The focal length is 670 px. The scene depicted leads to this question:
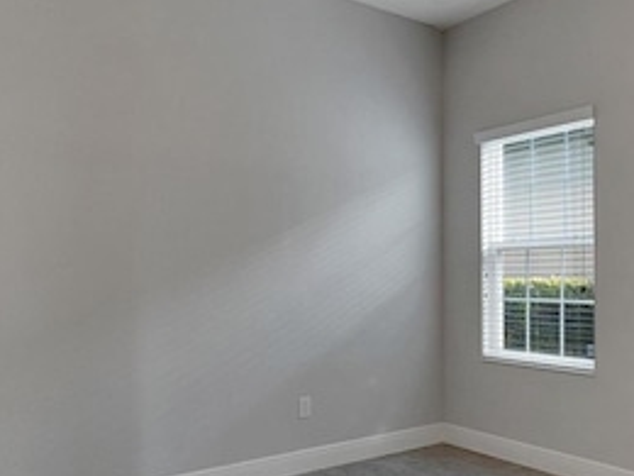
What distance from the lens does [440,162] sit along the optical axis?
463 cm

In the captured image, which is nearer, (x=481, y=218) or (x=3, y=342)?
(x=3, y=342)

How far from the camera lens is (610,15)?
3487 millimetres

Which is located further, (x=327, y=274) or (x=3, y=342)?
(x=327, y=274)

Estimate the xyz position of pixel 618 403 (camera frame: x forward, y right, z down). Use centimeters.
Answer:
(335, 161, 89)

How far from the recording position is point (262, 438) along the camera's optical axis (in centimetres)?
381

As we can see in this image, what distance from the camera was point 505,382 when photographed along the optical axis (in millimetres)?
4067

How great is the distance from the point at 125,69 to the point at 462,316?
2.53 meters

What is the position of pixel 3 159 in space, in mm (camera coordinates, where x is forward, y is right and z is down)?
(3202, -1354, -337)

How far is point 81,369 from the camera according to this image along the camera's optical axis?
10.9 feet

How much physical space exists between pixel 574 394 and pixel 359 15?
2.66 metres

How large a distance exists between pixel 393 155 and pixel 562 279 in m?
1.36

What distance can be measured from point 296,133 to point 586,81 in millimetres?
1689

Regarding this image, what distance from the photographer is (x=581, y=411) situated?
3553 mm

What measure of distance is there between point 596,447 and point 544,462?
37 centimetres

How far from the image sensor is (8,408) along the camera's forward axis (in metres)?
3.15

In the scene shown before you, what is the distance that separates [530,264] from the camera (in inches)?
159

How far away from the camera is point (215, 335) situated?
145 inches

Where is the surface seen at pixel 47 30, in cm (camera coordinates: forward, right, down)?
(333, -121, -95)

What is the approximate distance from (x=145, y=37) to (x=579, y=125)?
239 cm
